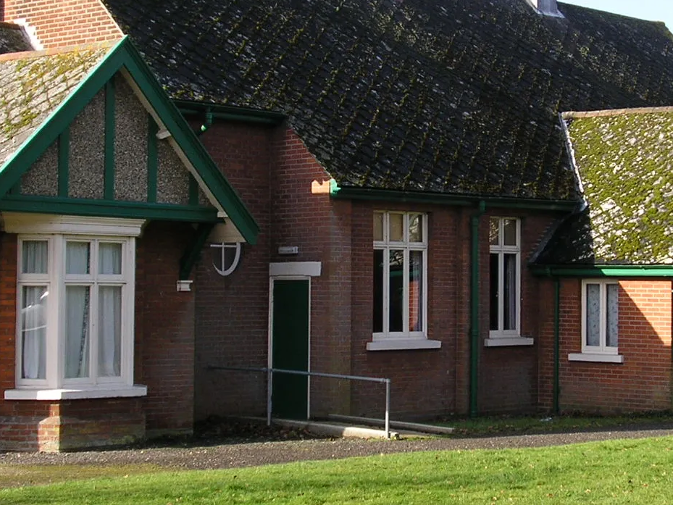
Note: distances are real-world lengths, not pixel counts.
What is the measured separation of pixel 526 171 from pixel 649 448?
906cm

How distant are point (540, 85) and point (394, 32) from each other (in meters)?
3.65

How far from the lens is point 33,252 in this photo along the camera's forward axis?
56.8 feet

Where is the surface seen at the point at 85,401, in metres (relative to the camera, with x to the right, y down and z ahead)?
(-3.14, 1.85, 17.48)

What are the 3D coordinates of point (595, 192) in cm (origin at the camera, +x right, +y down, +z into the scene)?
(475, -110, 2511)

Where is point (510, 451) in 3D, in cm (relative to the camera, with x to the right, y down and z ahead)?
(205, 234, 1629)

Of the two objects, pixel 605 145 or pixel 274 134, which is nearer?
pixel 274 134

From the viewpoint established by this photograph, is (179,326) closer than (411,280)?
Yes

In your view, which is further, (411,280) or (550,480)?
(411,280)

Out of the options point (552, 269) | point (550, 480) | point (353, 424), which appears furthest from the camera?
point (552, 269)

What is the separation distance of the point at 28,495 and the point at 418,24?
56.3 ft

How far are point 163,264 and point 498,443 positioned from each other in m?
5.06

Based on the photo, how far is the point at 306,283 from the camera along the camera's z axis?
21.5 m

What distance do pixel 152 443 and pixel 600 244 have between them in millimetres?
9246

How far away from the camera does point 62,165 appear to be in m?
16.9

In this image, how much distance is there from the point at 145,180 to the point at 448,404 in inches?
305

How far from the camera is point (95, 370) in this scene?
58.2ft

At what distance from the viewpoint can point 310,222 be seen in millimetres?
21366

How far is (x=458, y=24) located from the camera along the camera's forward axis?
29.0 meters

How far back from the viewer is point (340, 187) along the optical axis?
20.8 meters

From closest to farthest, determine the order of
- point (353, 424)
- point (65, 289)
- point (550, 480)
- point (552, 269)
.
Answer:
point (550, 480), point (65, 289), point (353, 424), point (552, 269)

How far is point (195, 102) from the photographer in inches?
795

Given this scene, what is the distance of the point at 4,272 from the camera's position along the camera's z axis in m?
17.2
